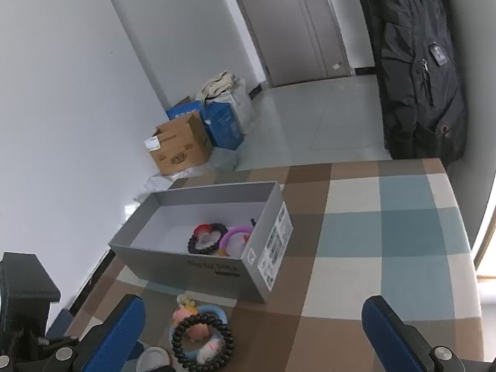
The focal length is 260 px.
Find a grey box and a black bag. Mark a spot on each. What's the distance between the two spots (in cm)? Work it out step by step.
Grey box: at (167, 222), depth ≈ 34.9 cm
Black bag: at (424, 111), depth ≈ 35.1 cm
Gap across the image ≈ 45.8 cm
Depth gap = 35.1 - 34.9 = 0.2 cm
Straight-line distance = √(gap across the image² + depth gap²) = √(45.8² + 0.2²) = 45.8 cm
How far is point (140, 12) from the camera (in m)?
1.05
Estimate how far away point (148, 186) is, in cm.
123.6
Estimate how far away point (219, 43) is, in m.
1.78
